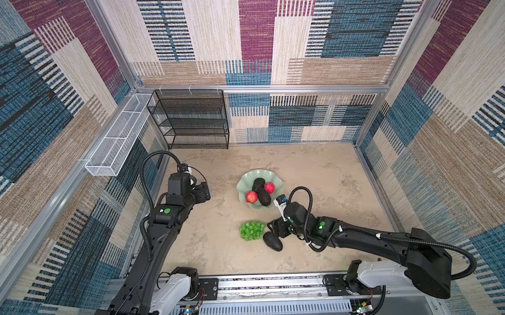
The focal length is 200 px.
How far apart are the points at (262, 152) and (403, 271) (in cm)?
84.4
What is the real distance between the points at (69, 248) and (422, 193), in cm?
125.5
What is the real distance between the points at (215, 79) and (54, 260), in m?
0.861
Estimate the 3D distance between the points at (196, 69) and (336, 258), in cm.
101.7
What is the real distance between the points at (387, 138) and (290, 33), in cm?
68.4
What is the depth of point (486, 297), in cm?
58.4
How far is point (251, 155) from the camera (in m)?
1.195
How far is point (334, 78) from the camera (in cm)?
95.6
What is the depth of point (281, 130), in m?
1.215
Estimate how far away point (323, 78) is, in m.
0.956
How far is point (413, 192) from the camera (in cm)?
83.9
